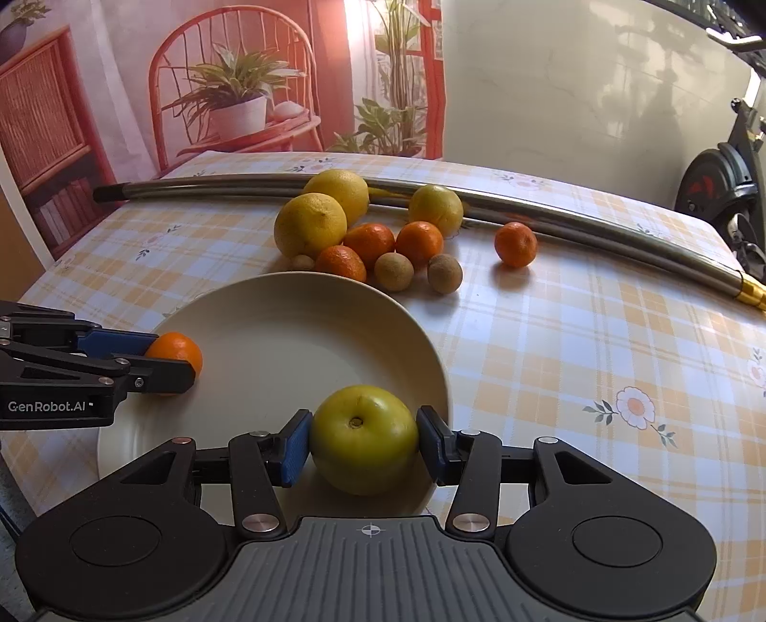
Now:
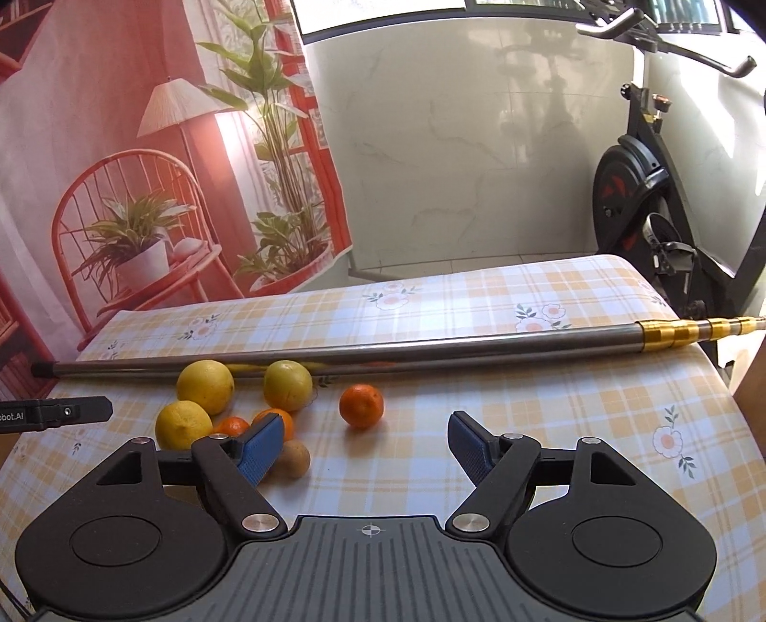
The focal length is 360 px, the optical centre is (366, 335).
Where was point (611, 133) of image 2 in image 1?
[711, 137]
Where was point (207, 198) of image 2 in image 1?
[318, 70]
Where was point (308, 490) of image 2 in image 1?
[456, 309]
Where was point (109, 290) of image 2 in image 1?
[198, 132]
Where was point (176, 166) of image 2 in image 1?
[296, 32]
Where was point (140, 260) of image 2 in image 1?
[237, 110]
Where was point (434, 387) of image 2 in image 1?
[576, 256]
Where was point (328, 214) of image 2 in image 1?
[428, 120]
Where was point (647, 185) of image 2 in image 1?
[736, 194]
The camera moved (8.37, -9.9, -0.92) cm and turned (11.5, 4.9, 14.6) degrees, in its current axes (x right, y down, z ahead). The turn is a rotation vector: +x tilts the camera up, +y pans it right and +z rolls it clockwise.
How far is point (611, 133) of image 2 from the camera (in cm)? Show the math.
Same point in image 1: (711, 137)
Lens distortion: too large to triangulate
Estimated depth ≈ 97.0 cm
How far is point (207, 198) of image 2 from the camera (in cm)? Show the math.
Same point in image 1: (318, 70)
Lens distortion: too large to triangulate
Estimated depth ≈ 81.2 cm
